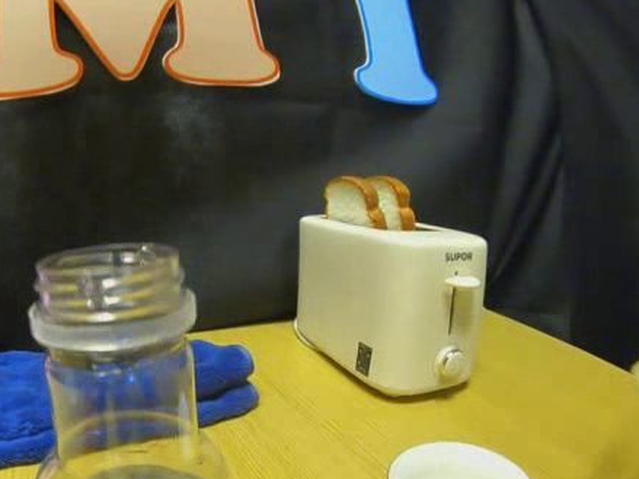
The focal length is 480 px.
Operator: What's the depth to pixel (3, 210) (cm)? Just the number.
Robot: 39.1
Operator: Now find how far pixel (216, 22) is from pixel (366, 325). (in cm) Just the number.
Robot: 40.4
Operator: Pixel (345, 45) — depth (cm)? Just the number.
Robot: 63.1
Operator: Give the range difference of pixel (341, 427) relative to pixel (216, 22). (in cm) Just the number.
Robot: -13.8
